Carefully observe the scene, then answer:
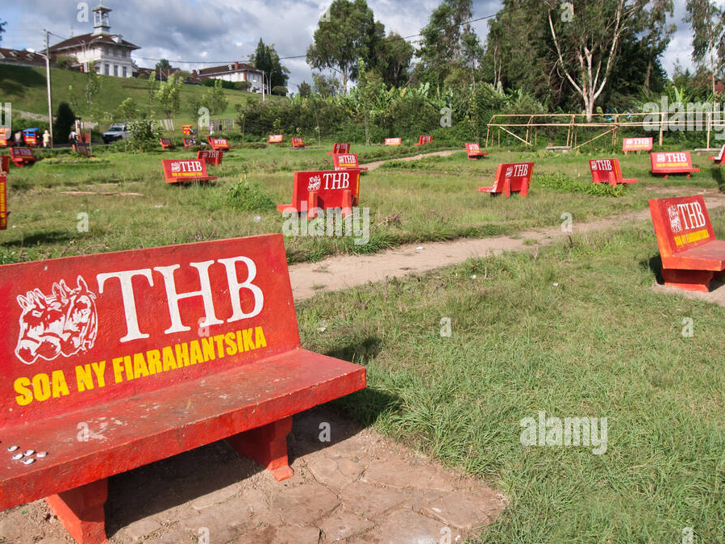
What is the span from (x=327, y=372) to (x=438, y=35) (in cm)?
6583

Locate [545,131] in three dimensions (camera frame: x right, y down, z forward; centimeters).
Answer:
(1046, -809, 3765)

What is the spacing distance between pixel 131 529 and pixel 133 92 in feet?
248

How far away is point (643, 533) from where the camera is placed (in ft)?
9.39

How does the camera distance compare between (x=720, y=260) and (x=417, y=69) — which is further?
(x=417, y=69)

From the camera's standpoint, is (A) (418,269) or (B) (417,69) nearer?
(A) (418,269)

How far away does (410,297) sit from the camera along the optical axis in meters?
6.96

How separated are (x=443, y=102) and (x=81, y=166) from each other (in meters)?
27.2

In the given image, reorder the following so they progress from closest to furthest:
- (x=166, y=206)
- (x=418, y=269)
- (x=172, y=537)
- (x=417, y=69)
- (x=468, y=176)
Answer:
(x=172, y=537) < (x=418, y=269) < (x=166, y=206) < (x=468, y=176) < (x=417, y=69)

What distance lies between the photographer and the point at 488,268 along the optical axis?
8411mm

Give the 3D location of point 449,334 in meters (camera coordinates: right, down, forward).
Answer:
(0.75, 0.54, 5.68)

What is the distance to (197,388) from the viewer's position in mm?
3447

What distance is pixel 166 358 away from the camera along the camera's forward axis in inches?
137

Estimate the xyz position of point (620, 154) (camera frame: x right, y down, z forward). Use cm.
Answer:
(1201, -549, 3085)

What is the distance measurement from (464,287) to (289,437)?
3845 millimetres

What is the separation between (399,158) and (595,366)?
96.2 feet

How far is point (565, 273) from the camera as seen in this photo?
321 inches

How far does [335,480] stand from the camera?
137 inches

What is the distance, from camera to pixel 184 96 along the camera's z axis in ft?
246

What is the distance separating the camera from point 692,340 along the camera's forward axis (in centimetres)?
555

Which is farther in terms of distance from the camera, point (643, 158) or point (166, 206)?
point (643, 158)

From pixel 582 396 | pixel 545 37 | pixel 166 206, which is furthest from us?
pixel 545 37

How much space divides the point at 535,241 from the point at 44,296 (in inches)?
338
